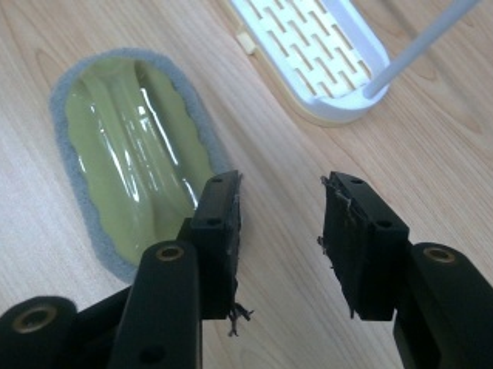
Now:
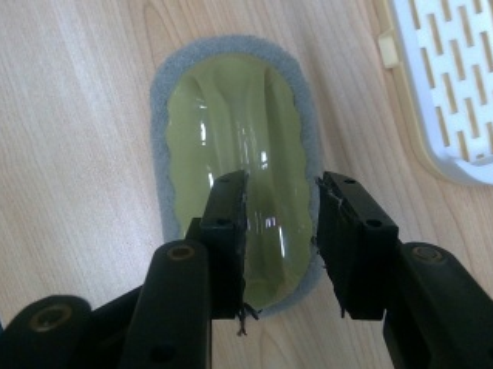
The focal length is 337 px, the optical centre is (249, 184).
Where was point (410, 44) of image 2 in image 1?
[258, 30]
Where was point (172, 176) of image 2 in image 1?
[81, 169]
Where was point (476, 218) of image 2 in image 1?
[366, 150]
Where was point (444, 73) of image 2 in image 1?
[292, 44]
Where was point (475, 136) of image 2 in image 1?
[334, 83]
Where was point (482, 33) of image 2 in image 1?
[310, 12]
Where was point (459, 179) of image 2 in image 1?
[333, 116]
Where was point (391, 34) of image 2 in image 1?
[243, 28]
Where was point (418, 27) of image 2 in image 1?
[260, 17]
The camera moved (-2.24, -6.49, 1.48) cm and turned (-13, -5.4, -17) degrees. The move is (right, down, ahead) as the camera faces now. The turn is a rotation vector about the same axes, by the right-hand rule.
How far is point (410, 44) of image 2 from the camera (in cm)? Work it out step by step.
Match in image 1: (258, 30)
Lens distortion: small
With the camera's turn undone = (258, 30) rotated by (13, 5.4, 17) degrees = (358, -61)
Disparity in y = -61 − 44 = -105 px
Pixels from centre = -61 − 184 = -245 px
Depth = (focal length × move down − pixels from centre × move ahead) / disparity = (337 × (-6.49) − (-245) × 1.48) / (-105) = (-2187.13 − (-362.6)) / (-105) = -1824.53 / (-105) = 17.4 cm
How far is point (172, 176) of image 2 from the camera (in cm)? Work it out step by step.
Match in image 1: (81, 169)
Lens distortion: small
With the camera's turn undone = (81, 169) rotated by (13, 5.4, 17) degrees = (134, 48)
Disparity in y = 48 − 176 = -128 px
Pixels from centre = 48 − 184 = -136 px
Depth = (focal length × move down − pixels from centre × move ahead) / disparity = (337 × (-6.49) − (-136) × 1.48) / (-128) = (-2187.13 − (-201.28)) / (-128) = -1985.85 / (-128) = 15.5 cm
